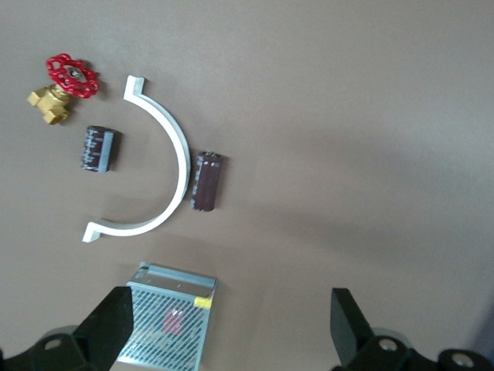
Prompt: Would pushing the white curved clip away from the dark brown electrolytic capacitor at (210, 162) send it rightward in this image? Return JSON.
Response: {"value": "no"}

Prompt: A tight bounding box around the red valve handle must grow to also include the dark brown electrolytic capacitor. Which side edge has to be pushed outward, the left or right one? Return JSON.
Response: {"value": "right"}

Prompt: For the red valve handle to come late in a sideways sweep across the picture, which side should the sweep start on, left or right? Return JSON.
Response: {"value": "right"}

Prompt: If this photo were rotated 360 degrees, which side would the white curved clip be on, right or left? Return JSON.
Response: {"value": "left"}

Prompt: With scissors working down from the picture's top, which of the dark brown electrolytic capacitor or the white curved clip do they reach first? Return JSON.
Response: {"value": "the white curved clip"}

